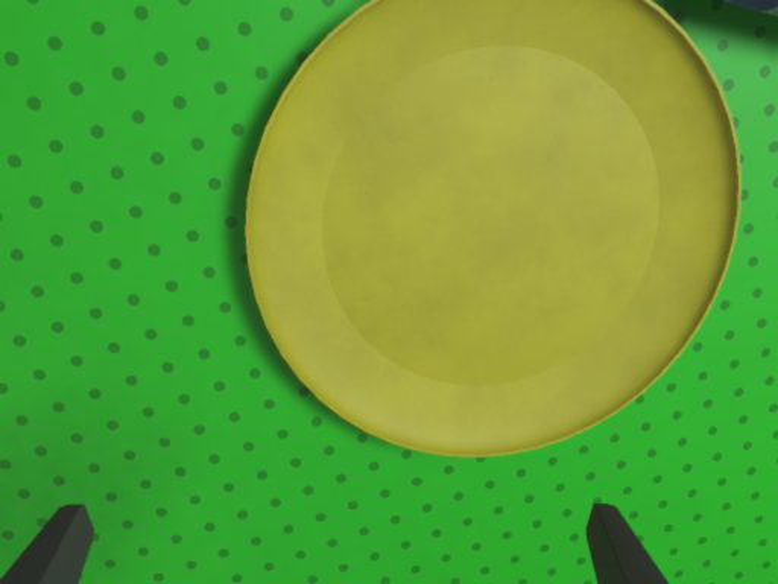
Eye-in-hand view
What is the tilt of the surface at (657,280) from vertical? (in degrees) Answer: 77
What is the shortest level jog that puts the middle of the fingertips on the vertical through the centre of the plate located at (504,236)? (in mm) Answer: 91
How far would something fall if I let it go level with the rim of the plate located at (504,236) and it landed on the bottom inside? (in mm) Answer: 14
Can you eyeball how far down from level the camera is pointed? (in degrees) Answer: 70
